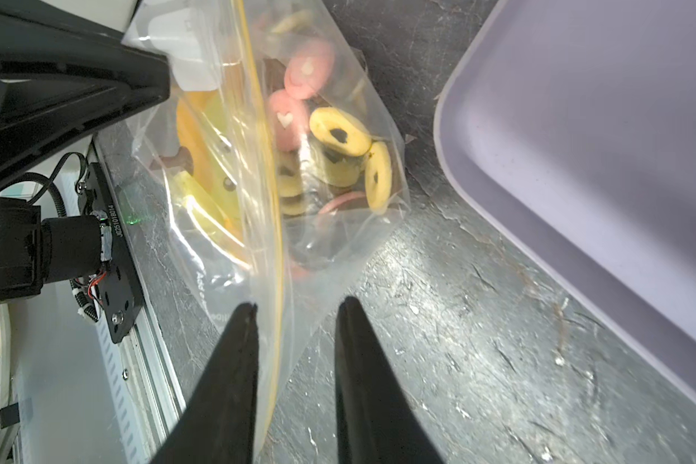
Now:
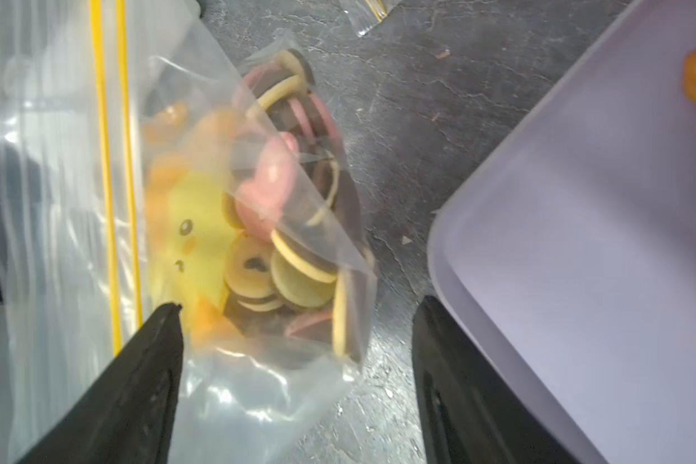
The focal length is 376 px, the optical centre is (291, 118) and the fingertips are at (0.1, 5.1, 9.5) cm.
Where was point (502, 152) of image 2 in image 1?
out of view
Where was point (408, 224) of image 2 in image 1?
[410, 119]
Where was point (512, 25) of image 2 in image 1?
out of view
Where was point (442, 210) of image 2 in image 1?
[444, 92]
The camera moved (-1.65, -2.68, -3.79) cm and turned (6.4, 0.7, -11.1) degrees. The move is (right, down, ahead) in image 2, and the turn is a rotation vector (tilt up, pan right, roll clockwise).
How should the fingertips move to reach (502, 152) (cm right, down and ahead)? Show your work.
Same point in image 1: out of view, so can't triangulate
Depth ≈ 19.8 cm
Right of the camera = (x - centre x) * depth / focal length = (502 - 291) * 19.8 / 376 = 11.1 cm
Down from the camera = (y - centre y) * depth / focal length = (152 - 118) * 19.8 / 376 = 1.8 cm
Offset = (right, down, depth) - fingertips = (11.1, 1.8, 19.8) - (0.1, 5.1, 9.5) = (11.0, -3.3, 10.3) cm
If I closed now, would that point be between the fingertips? no
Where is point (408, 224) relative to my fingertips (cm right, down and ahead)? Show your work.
Same point in image 1: (410, 119)
Lens distortion: small, but non-square pixels can throw off triangulation
Depth ≈ 22.9 cm
Right of the camera ≈ 7.2 cm
Down from the camera ≈ 6.0 cm
Offset = (right, down, depth) - fingertips = (7.2, 6.0, 22.9) - (0.1, 5.1, 9.5) = (7.1, 0.9, 13.4) cm
If I closed now, would that point be between the fingertips? no
